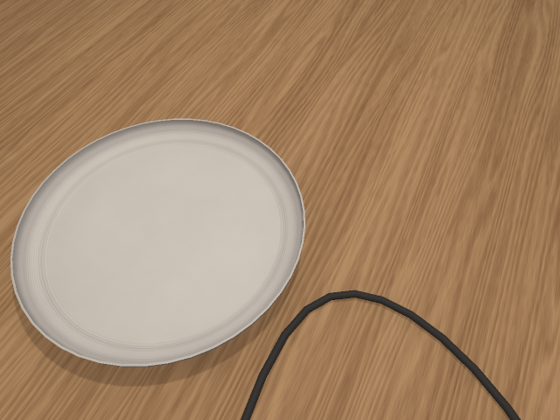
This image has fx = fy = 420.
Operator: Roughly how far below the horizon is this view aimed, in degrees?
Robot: ~55 deg
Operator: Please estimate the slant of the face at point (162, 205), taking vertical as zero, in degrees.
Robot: ~90 deg
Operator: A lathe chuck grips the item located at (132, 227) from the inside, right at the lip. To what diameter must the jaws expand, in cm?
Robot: ~19 cm
